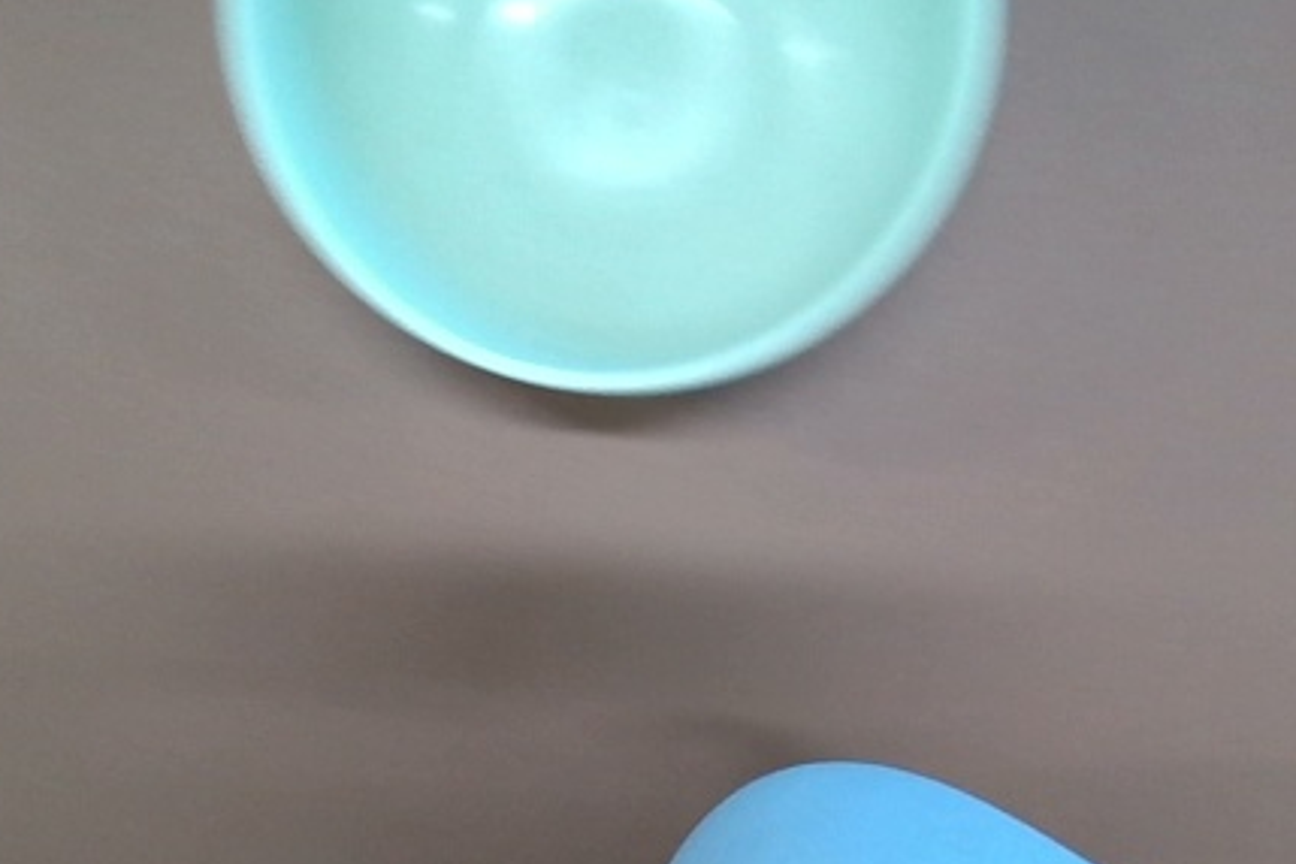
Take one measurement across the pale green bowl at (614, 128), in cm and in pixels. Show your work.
True size: about 13.2 cm
Edges: (246, 131), (983, 131)
Size in the image = 983 - 246 = 737 px
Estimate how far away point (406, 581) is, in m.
0.271
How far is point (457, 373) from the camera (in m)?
0.265
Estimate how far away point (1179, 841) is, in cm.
29.1
